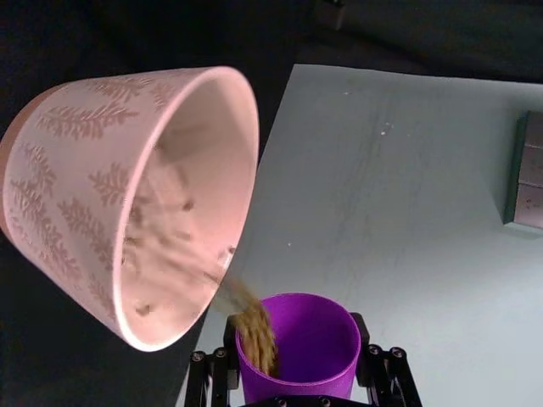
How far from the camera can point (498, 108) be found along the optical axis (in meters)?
0.778

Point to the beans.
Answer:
[254, 326]

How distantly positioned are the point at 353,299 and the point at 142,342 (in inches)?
25.07

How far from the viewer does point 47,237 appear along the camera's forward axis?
123 millimetres

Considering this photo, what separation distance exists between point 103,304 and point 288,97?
81.1 cm

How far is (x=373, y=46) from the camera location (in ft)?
2.468

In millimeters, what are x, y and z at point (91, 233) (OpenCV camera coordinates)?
(-59, 10, 108)

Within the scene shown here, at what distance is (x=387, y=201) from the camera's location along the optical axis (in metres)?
0.755

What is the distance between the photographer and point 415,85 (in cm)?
82.1

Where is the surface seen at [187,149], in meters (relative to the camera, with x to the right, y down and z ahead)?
(-0.052, -0.034, 0.208)

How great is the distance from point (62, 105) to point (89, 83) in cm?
1.5

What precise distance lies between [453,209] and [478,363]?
311 mm

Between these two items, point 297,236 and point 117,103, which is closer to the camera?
point 117,103

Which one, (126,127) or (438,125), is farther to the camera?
(438,125)

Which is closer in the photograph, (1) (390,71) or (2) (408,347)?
(2) (408,347)

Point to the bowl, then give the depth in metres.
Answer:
(72, 162), 0.114 metres

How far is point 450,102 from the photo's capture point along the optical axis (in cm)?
79.8

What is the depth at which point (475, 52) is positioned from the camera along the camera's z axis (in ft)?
2.370

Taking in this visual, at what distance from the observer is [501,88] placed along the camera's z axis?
2.593 ft

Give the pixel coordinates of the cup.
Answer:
[299, 342]
